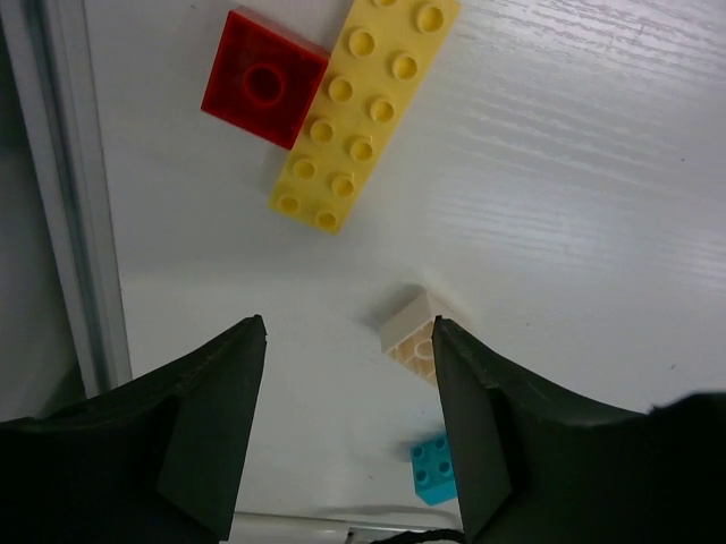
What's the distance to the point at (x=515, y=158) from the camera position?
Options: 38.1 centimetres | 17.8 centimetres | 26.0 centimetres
17.8 centimetres
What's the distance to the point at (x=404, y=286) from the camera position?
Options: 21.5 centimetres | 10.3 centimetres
21.5 centimetres
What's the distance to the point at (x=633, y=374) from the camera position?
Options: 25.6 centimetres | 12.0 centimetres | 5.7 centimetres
25.6 centimetres
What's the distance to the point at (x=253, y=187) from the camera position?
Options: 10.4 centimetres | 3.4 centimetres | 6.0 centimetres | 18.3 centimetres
18.3 centimetres
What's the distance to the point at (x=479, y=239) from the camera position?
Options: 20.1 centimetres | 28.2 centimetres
20.1 centimetres
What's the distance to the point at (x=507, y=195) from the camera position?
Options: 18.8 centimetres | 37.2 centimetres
18.8 centimetres
